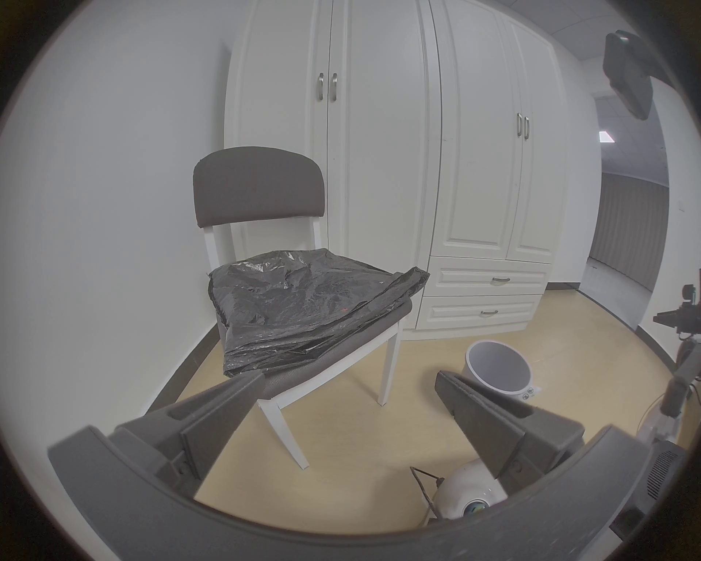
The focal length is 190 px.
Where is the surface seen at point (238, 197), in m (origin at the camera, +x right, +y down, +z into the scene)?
(-0.287, -0.217, 0.419)

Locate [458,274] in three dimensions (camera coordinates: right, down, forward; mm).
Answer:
(469, -28, 752)

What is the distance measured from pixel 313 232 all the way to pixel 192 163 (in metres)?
0.61

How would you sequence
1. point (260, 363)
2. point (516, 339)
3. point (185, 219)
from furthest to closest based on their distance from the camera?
point (516, 339)
point (185, 219)
point (260, 363)

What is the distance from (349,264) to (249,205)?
0.32 m

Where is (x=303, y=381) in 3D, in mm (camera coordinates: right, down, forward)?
(-64, 140, 241)

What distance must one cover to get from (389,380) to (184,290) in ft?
2.89

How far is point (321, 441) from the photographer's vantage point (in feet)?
1.55

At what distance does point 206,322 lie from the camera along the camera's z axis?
0.79 metres

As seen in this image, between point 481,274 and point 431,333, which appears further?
point 431,333

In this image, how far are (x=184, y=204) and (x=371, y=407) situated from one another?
1.11 m

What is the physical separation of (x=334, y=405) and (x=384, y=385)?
20.3 centimetres

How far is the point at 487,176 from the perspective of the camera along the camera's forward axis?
57.7 cm

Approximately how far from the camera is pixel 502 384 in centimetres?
50.4

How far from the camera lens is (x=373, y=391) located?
654mm

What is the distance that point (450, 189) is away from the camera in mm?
610

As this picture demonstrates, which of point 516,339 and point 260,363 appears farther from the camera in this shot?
point 516,339

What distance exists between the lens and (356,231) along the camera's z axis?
68.4 cm

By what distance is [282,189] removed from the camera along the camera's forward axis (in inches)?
19.57

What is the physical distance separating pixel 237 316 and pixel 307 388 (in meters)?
0.15

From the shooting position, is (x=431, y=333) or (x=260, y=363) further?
(x=431, y=333)

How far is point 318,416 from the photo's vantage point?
55.4 centimetres

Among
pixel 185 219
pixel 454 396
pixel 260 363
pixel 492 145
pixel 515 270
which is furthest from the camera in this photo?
pixel 515 270
